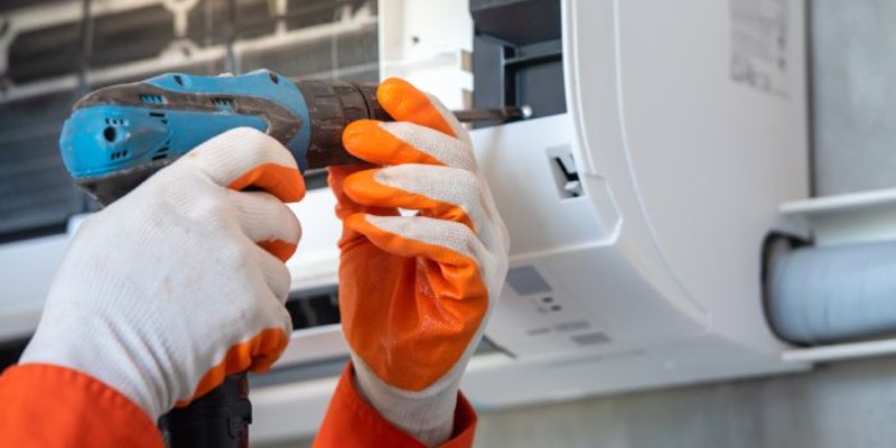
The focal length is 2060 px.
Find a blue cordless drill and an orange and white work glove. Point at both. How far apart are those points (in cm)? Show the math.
Blue cordless drill: at (201, 114), depth ≈ 121.3 cm
Orange and white work glove: at (179, 276), depth ≈ 115.9 cm
Offset across the image ≈ 9.4 cm
Depth offset = 121.3 - 115.9 = 5.4 cm
Straight-line distance = √(offset across the image² + depth offset²) = √(9.4² + 5.4²) = 10.8 cm
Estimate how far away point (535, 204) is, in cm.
146.0
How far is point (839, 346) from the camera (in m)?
1.56
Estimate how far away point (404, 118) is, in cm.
132.5
